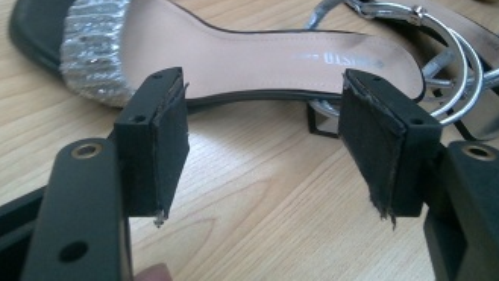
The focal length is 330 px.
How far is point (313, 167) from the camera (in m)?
0.203
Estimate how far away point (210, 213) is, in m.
0.171
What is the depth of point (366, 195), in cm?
20.3
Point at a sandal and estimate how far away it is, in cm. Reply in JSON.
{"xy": [99, 29], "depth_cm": 16.0}
